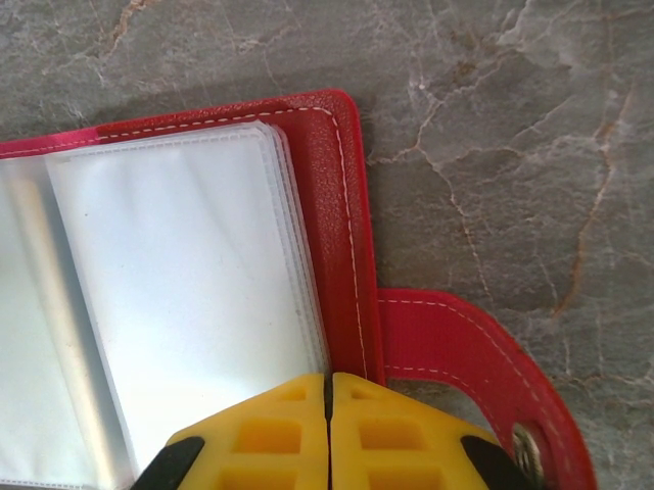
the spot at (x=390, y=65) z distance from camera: 76 mm
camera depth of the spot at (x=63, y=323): 104 mm
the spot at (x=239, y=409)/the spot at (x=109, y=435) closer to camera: the spot at (x=239, y=409)
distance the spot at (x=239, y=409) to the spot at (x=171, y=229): 42 mm
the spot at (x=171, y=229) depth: 89 mm
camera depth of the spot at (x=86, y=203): 93 mm
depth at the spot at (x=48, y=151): 94 mm
